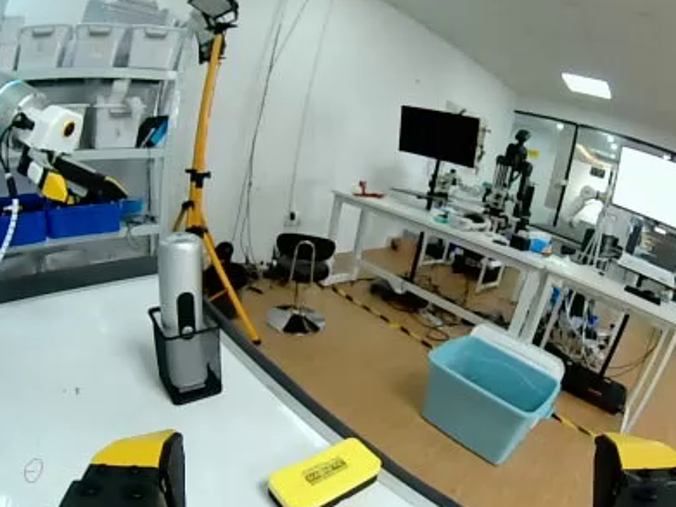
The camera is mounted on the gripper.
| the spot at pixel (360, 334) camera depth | 2.18 meters |
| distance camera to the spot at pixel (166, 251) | 0.35 meters |
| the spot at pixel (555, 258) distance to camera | 1.76 meters |
